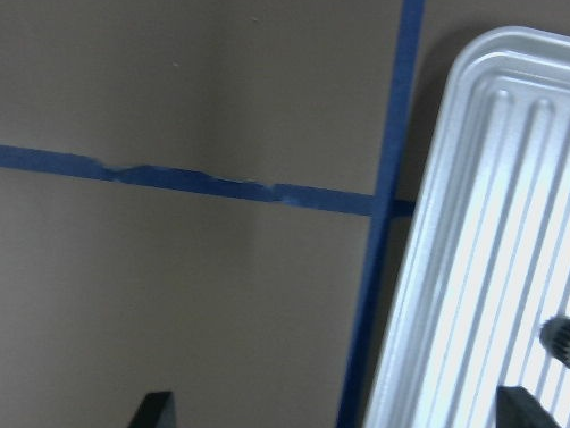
Measured from the camera, point (512,292) is ten inches away.
The camera sees point (117,156) at a depth of ten inches.
Along the camera's viewing axis, point (393,171) is ten inches out.
In this image, the depth of point (200,294) is roughly ten inches.
The real-world distance between point (200,294) and point (168,105) is approximately four inches.
The distance between the lens and point (256,338) is ten inches.
The camera sees point (168,105) at a depth of nine inches.
Point (250,48) sits nine inches from the camera.
